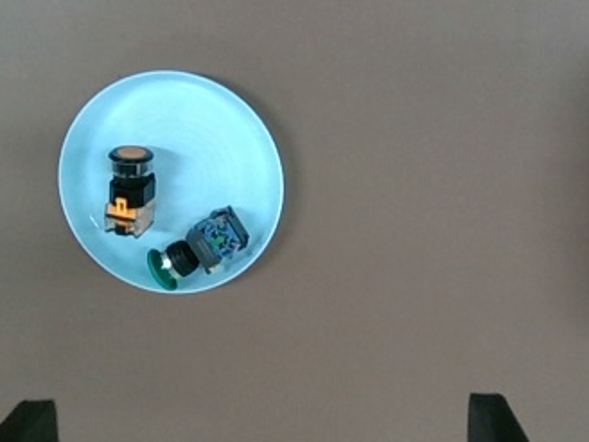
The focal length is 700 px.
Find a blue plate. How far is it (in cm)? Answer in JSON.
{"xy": [216, 151], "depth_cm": 57.3}
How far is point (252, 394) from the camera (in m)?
0.611
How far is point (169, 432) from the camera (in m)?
0.622
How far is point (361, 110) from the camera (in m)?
0.561
